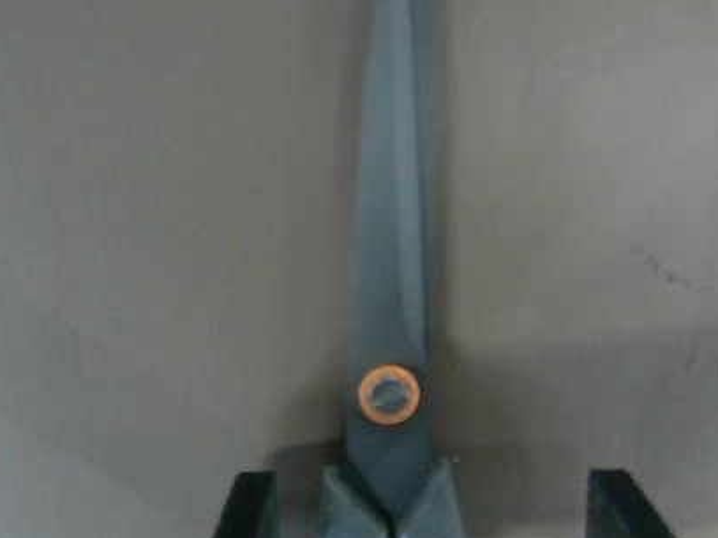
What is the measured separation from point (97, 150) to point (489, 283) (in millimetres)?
75

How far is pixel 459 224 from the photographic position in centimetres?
14.9

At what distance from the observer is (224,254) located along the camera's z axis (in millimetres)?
149

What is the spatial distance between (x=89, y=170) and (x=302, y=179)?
0.038 meters

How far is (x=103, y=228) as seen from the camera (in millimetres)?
148

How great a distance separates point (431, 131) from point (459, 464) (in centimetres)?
6.4

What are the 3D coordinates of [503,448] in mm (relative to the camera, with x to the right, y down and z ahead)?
(28, 35, 158)

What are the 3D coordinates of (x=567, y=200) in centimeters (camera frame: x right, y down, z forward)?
(3.8, -1.3, 14.9)

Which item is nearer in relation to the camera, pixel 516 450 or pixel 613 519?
pixel 613 519

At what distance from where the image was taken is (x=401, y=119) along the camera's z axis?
5.63 inches

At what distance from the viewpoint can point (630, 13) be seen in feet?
0.472

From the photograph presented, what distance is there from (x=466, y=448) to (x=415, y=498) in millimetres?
14

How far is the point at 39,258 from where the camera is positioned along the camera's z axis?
148 mm

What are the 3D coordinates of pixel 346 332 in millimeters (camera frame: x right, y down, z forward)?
(-2, 12, 152)

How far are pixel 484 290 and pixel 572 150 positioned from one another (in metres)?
0.030

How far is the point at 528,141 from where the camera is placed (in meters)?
0.147

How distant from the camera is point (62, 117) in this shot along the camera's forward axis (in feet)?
0.474

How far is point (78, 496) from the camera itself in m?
0.156

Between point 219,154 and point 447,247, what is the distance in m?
0.044

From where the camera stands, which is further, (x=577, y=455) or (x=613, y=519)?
(x=577, y=455)
